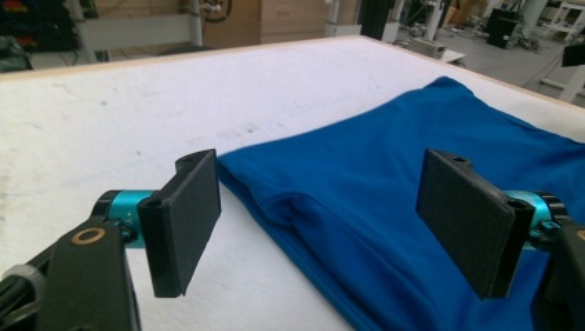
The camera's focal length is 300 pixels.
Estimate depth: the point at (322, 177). 22.7 cm
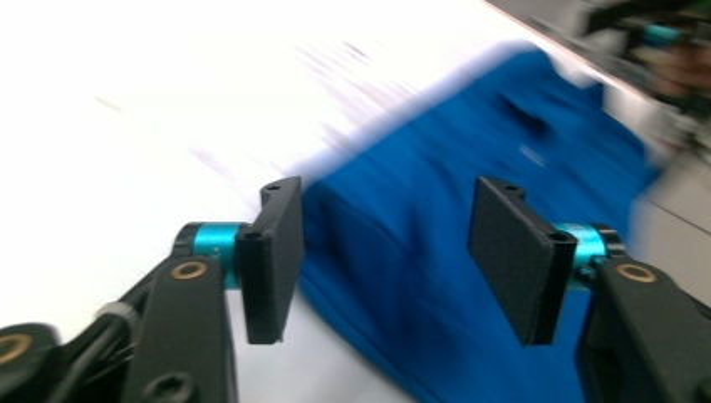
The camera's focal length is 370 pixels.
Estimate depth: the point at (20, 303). 11.5 cm
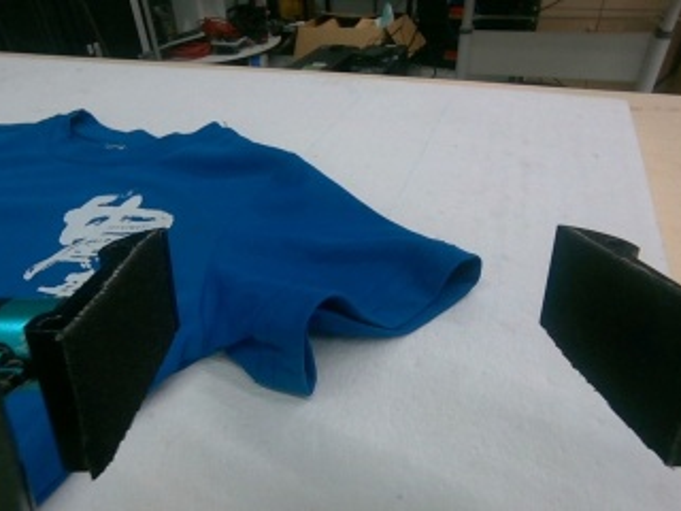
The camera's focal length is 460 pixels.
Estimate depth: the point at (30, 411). 14.1 cm
